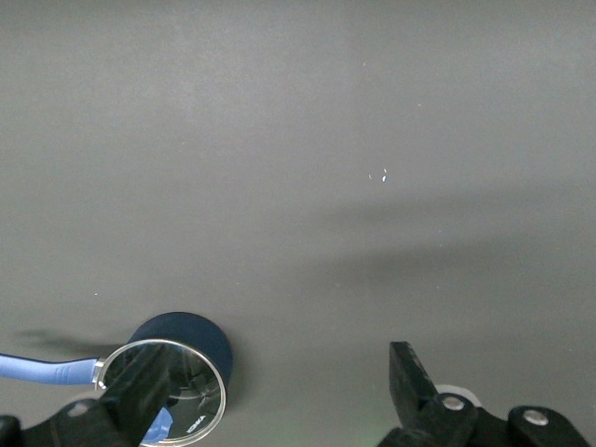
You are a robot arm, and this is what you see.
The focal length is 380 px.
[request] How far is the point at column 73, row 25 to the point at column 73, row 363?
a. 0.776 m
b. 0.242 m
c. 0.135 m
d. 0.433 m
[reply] d
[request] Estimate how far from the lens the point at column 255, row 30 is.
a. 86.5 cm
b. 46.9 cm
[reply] b
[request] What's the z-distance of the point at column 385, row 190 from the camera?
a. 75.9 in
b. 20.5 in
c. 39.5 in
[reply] b
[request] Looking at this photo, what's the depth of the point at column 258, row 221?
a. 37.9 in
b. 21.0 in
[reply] b
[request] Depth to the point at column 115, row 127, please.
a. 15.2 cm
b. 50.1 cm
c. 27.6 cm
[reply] b
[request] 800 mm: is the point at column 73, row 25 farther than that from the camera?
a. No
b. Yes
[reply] a
